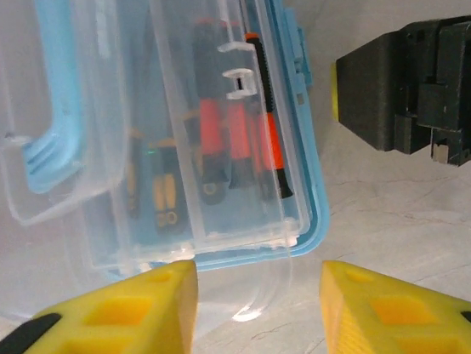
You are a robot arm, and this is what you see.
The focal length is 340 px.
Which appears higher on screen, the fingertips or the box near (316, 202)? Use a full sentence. In the image, the box near (316, 202) appears higher than the fingertips.
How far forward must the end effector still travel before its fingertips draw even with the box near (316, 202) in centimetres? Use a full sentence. Along the gripper's pointing direction, the box near (316, 202) lies ahead of the fingertips by 9.7 centimeters.
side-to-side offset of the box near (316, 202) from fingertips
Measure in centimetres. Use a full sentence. To be in line with the box near (316, 202), the fingertips should slide 3.5 centimeters to the right.
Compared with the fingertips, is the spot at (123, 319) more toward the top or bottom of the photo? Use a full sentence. The spot at (123, 319) is nearer the bottom of the photo than the fingertips.
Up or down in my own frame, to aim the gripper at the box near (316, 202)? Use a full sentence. For pointing at the box near (316, 202), the required vertical shift in the gripper frame is down.
